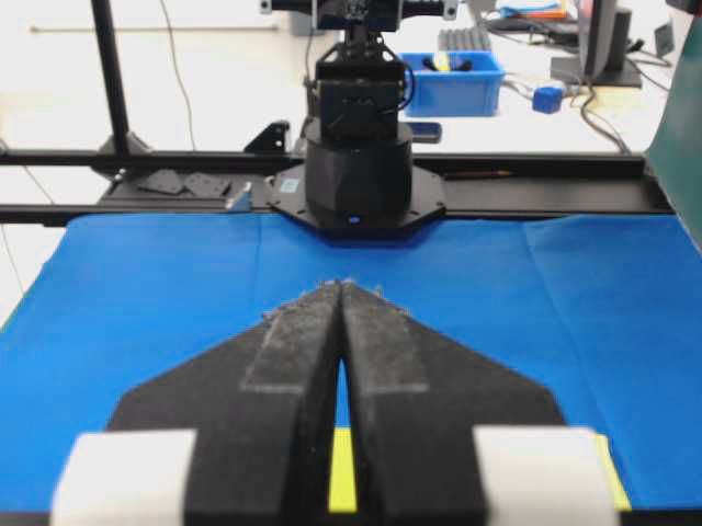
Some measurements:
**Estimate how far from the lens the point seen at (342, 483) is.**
Approximately 46.9 centimetres

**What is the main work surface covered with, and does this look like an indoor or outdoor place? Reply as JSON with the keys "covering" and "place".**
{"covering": "blue sheet", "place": "indoor"}

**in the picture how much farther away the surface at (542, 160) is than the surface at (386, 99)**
Approximately 26.6 centimetres

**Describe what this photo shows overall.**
A dark gripper reaches in from the bottom of the view over a table with a blue covering, with some yellow showing near its fingers. Across the table, a black robot base is mounted by a metal frame. Behind it is a pale area with a bin, cables and other equipment.

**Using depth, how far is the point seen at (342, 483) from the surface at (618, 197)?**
Approximately 60.0 centimetres

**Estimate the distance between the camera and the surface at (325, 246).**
Approximately 79.0 centimetres

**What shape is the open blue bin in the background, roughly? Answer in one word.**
Rectangular

